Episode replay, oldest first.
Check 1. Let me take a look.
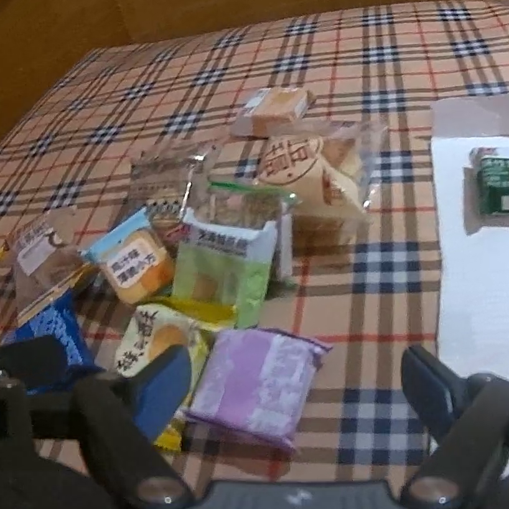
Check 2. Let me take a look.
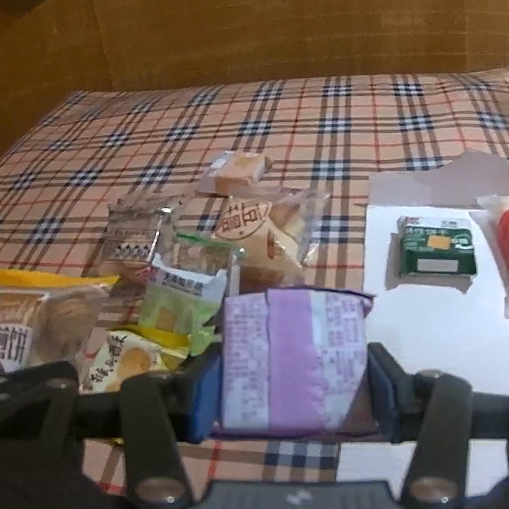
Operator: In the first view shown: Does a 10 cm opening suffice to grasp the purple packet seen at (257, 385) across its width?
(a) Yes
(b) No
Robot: a
